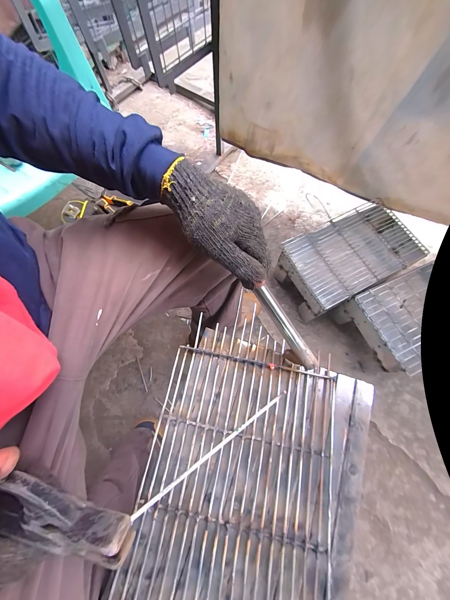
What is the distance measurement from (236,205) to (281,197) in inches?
31.42

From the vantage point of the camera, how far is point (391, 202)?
740 mm

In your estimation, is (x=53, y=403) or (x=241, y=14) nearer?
(x=53, y=403)

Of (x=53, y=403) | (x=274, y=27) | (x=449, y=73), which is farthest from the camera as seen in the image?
(x=274, y=27)

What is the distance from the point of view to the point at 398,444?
0.625 metres

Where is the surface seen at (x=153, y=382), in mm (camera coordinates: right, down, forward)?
(-222, 256, 683)

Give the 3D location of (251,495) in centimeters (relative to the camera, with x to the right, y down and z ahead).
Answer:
(3.3, 24.2, 27.1)

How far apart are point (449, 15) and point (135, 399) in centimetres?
108.2

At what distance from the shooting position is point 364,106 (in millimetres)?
565

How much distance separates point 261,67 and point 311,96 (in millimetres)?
150

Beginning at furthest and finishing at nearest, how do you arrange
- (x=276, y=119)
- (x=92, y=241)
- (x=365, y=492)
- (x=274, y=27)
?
(x=276, y=119)
(x=365, y=492)
(x=274, y=27)
(x=92, y=241)

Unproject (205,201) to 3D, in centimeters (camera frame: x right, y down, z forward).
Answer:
(-1.9, -9.7, 21.7)

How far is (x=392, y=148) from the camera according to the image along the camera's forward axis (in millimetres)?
591

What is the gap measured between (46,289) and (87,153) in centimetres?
21.0

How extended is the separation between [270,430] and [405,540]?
64.7 cm

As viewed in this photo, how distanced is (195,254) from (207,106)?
1.207 m

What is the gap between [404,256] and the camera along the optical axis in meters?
0.639

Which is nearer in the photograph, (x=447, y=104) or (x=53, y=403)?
(x=53, y=403)

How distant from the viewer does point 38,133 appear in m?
0.206

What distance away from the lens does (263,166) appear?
950mm

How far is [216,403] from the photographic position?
1.005 feet

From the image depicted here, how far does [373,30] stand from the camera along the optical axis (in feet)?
1.475

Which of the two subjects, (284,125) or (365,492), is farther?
(284,125)
